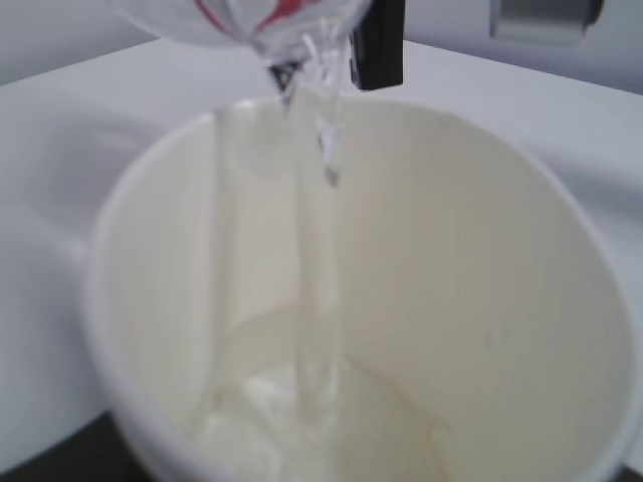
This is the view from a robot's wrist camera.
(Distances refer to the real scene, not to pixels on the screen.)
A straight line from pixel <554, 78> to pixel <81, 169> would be 0.47 meters long.
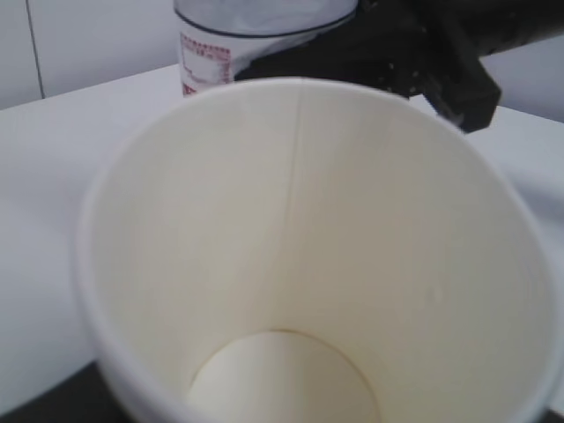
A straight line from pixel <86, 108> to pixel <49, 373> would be 0.28 meters long.
